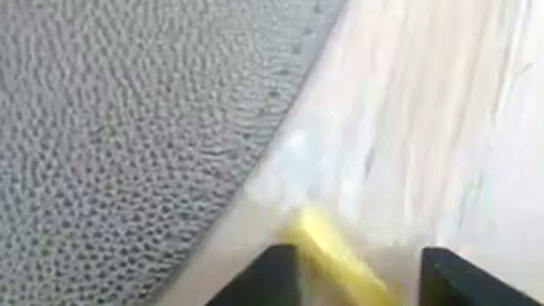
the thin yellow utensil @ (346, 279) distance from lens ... 11 centimetres.
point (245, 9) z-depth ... 12 centimetres.
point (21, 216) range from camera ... 11 centimetres.
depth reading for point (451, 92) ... 12 centimetres.
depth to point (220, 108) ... 12 centimetres.
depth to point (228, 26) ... 12 centimetres.
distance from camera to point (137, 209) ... 11 centimetres.
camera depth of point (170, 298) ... 11 centimetres.
